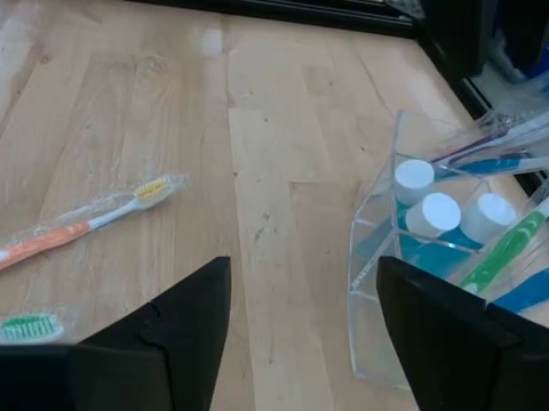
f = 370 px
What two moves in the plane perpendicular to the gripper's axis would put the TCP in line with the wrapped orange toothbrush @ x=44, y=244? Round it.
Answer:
The alignment correction needed for the wrapped orange toothbrush @ x=44, y=244 in the gripper frame is 6 in to the left and 2 in down.
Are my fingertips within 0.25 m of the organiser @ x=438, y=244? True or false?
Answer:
True.
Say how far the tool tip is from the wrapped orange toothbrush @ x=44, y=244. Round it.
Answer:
Measured at the fingertips, my distance to the wrapped orange toothbrush @ x=44, y=244 is 8 in.
